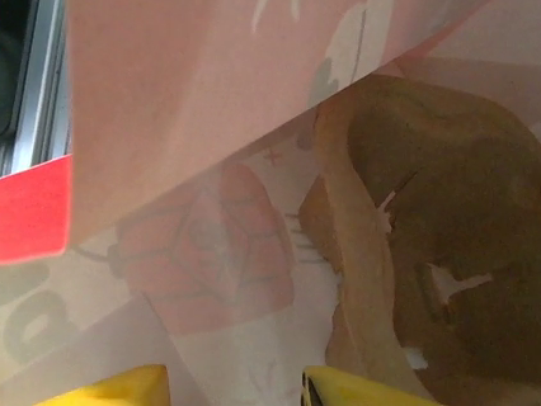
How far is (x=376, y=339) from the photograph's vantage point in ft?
0.37

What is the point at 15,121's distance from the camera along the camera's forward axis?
0.747ft

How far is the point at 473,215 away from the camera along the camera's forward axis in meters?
0.19

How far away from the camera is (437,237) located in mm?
196

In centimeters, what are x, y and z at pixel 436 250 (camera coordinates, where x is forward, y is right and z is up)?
(19.7, 6.3, -1.8)

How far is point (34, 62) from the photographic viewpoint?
0.24m

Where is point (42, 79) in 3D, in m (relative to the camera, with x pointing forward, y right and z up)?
(0.236, -0.112, 0.061)

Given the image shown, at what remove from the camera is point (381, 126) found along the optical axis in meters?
0.16

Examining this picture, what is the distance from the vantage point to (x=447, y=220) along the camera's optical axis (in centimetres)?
19.2

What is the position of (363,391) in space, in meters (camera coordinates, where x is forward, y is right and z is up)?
(0.079, 0.014, -0.029)

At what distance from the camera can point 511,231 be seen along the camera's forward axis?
18.1cm

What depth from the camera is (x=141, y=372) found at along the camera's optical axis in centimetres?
8.4
